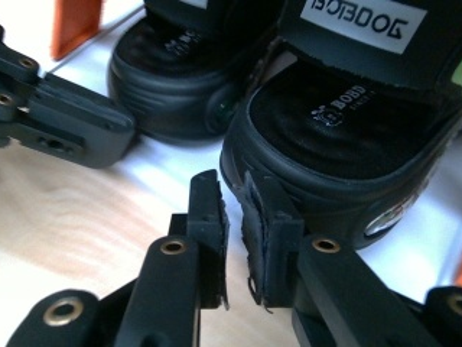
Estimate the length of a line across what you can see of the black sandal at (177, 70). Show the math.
Real size ≈ 7.1 cm
Opposite edges: (110, 70), (262, 70)
Size in pixels = 262 - 110 = 152 px
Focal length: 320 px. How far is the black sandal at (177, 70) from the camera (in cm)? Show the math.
Depth = focal length · real size / size in pixels = 320 · 7.1 / 152 = 14.9 cm
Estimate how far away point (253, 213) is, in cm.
8.2
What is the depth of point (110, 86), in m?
0.149
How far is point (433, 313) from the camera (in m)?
0.052
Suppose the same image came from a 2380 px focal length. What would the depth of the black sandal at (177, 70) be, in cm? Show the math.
Depth = focal length · real size / size in pixels = 2380 · 7.1 / 152 = 111.2 cm
